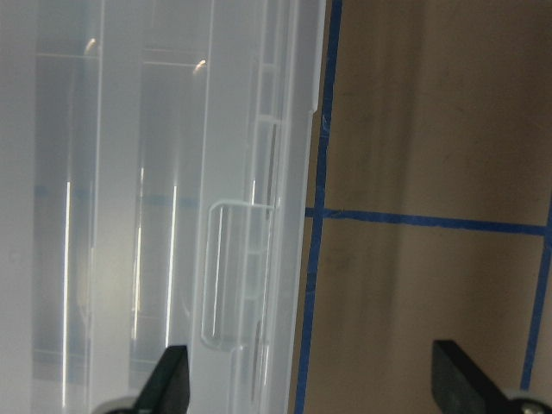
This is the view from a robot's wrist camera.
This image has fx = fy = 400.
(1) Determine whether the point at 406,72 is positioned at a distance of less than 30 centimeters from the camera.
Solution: Nope.
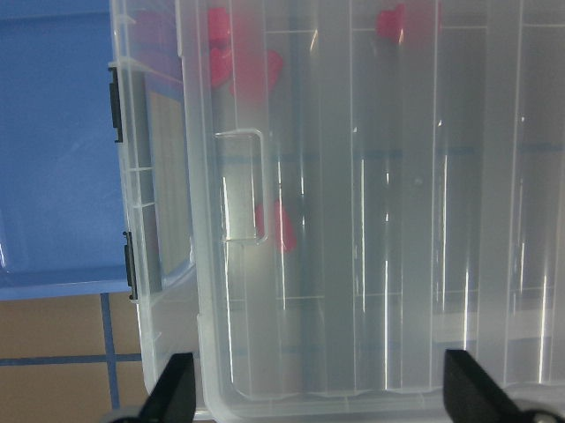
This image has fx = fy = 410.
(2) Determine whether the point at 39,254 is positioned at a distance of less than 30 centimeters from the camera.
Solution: Nope.
